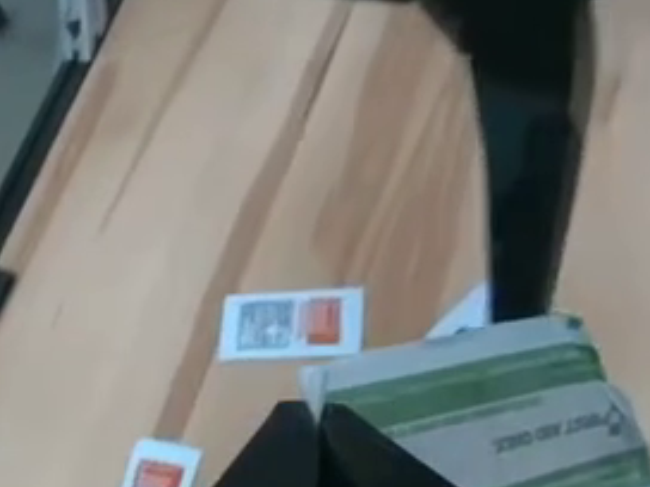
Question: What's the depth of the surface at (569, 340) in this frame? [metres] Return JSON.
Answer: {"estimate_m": 0.135}

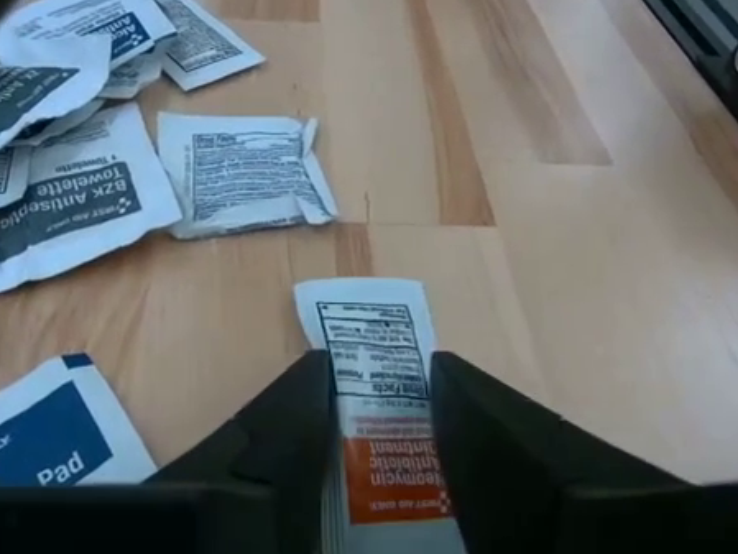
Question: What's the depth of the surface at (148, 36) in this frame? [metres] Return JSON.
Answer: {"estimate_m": 0.145}

